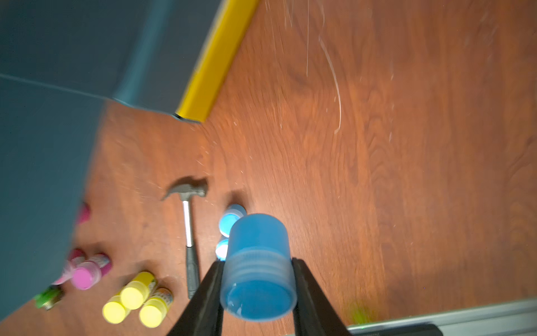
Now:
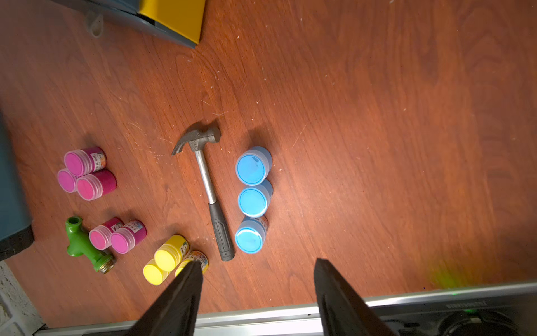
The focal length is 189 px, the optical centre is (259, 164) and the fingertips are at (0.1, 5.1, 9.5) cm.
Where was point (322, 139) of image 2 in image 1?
[285, 207]
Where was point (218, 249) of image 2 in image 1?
[186, 287]
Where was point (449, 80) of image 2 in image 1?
[363, 185]
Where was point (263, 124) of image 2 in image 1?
[244, 188]
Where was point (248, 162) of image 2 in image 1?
[230, 220]
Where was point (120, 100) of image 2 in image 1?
[117, 142]
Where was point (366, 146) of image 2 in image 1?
[314, 216]
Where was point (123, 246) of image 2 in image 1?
[86, 281]
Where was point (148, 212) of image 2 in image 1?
[119, 246]
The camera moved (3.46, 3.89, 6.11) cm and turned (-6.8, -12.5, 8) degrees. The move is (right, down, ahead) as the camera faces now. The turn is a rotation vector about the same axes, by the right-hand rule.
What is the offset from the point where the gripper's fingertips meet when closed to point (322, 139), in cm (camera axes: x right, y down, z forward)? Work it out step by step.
In image 1: (285, 207)
Lens distortion: small, but non-square pixels can throw off triangulation
Depth by eye ≈ 19.3 cm
Right of the camera ≈ 6.5 cm
Down from the camera ≈ -2.4 cm
Offset = (right, down, depth) − fingertips = (6.5, -2.4, 19.3) − (0.1, 5.1, 9.5) = (6.4, -7.5, 9.8) cm
Between the fingers? no
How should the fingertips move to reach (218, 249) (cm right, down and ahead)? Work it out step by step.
In image 1: (186, 287)
Lens distortion: small
Without the rotation = (186, 287) rotated by (6.8, 12.5, -8) degrees = (247, 258)
Parallax in x = 247 − 218 = 29 px
Pixels from centre = 247 − 259 = -12 px
Depth = (focal length × move right − pixels from centre × move ahead) ÷ parallax = (189 × 3.46 − (-12) × 6.11) ÷ 29 = (653.94 − (-73.32)) ÷ 29 = 727.26 ÷ 29 = 25.1 cm
Right of the camera ≈ -5.4 cm
Down from the camera ≈ 10.4 cm
Offset = (right, down, depth) − fingertips = (-5.4, 10.4, 25.1) − (0.1, 5.1, 9.5) = (-5.5, 5.3, 15.6) cm
Between the fingers? no
